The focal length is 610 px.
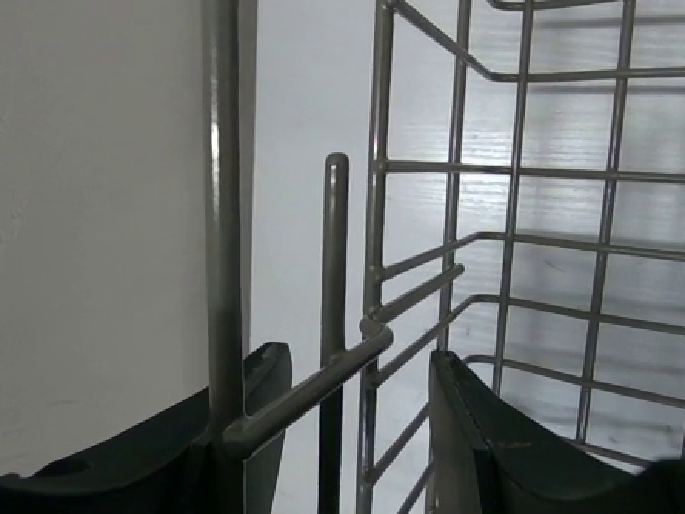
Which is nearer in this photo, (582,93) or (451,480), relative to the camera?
(451,480)

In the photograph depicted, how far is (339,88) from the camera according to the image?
0.332m

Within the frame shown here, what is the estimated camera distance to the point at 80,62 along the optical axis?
27.7cm

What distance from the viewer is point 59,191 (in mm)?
273

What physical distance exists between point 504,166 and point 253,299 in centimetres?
16.9

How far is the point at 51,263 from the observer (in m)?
0.272

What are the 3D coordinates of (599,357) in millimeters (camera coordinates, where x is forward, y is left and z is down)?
(281, -124, 49)

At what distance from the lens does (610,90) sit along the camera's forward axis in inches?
10.63

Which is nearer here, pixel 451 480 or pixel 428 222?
pixel 451 480

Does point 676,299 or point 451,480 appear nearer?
point 451,480

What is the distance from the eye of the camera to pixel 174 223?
0.342 m

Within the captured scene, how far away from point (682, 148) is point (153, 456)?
26.0 cm

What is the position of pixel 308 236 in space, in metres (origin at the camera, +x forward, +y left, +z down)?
(0.349, 0.019, -0.011)

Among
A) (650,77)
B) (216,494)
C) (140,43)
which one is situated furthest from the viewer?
(140,43)

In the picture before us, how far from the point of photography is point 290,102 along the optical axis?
346mm

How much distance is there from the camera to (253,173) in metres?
0.361

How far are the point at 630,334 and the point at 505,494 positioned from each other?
0.242m

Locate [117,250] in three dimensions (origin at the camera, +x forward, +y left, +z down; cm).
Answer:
(30.6, 11.1, -0.3)

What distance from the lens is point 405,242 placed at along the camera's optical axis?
0.325m

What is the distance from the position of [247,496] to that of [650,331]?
9.06 inches

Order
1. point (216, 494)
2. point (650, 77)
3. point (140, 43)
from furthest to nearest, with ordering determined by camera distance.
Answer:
point (140, 43) > point (650, 77) > point (216, 494)

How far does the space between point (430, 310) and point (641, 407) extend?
115 mm

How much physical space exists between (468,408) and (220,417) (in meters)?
0.040
